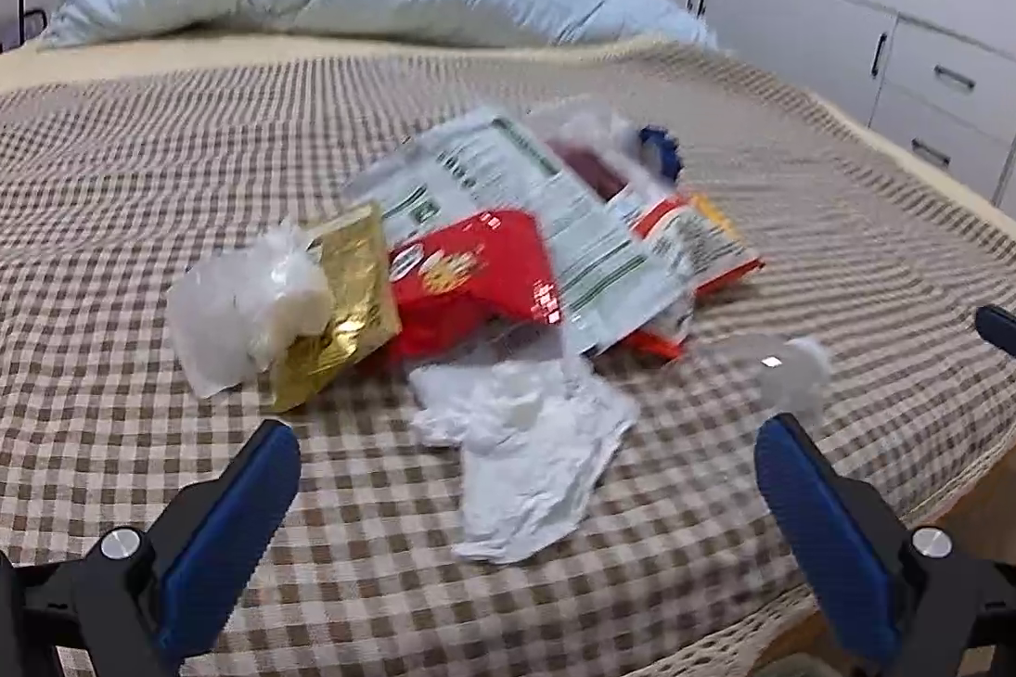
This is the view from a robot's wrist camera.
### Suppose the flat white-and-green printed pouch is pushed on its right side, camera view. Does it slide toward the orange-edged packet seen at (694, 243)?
No.

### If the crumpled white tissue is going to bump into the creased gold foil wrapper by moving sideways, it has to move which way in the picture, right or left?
Left.

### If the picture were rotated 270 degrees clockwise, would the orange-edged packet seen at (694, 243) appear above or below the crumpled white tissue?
Above.

